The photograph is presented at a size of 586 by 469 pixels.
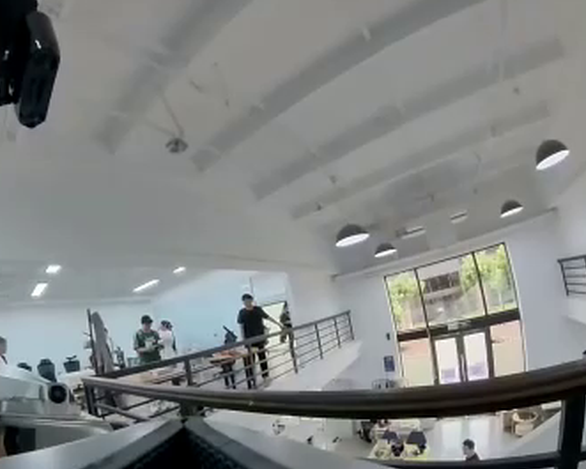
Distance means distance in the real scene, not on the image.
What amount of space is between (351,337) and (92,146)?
22.427 feet

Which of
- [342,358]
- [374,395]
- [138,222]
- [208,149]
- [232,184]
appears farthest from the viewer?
[342,358]

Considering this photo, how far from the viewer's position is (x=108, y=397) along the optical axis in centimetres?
177.1

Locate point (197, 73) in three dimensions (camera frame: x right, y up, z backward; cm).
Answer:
(-82.5, 165.8, -248.1)

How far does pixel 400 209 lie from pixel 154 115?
542.9cm

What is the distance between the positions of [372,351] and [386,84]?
19.063 feet

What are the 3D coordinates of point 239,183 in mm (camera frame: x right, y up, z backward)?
(-851, 875, -4527)

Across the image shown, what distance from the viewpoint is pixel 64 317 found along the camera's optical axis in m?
4.713

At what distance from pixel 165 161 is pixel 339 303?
5.436 m

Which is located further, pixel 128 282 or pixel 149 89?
pixel 128 282

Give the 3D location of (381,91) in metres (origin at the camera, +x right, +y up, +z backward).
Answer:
(1.206, 1.822, -3.538)

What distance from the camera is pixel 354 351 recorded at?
658.7cm

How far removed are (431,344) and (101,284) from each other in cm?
822.1

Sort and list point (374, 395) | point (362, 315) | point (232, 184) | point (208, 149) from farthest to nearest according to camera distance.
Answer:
point (362, 315) → point (232, 184) → point (208, 149) → point (374, 395)

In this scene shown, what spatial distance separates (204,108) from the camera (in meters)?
2.928

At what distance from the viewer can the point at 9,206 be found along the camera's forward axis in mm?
1557

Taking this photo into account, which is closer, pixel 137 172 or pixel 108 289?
pixel 137 172

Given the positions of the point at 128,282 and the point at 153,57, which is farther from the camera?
the point at 128,282

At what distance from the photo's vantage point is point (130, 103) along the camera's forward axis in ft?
7.583

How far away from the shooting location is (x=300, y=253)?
19.693 feet

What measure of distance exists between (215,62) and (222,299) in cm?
470.0

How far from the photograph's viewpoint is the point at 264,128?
357.0cm

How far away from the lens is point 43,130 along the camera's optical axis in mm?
1907
